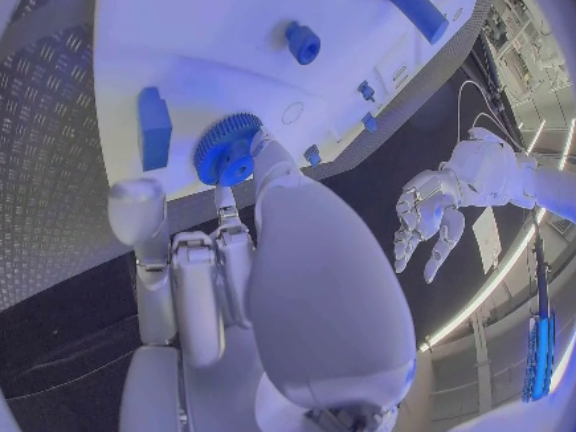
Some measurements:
Which is closer to the camera if you compare the peg seen at (303, 43) and the gear seen at (227, 149)? -> the peg
what's the real distance the gear seen at (227, 149) to the peg seen at (303, 43)
Roughly is fine. -> approx. 8 cm
real length of the blue block seen at (155, 127)? Roughly is fine. -> approx. 3 cm
